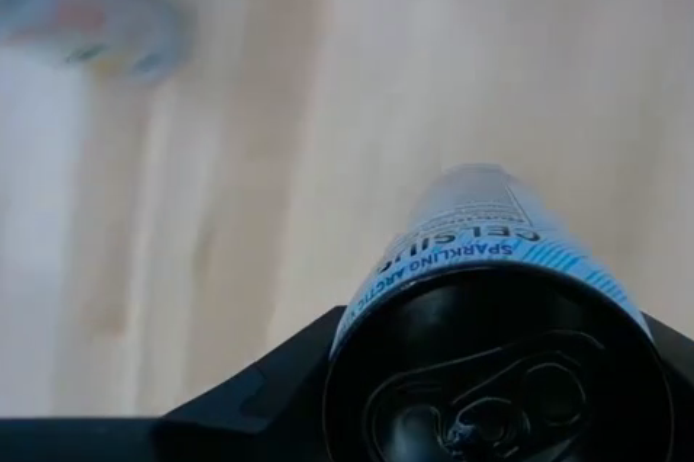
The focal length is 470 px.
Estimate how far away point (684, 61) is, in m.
0.227
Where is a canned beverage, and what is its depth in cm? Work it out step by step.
Pixel: (498, 397)
Opposite edges: (337, 331), (648, 331)
Span in the image = 648 - 337 = 311 px
Physical span ≈ 4.7 cm
Depth = focal length · physical span / span in the image = 470 · 4.7 / 311 = 7.1 cm
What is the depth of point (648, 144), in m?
0.234
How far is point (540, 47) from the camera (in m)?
0.236
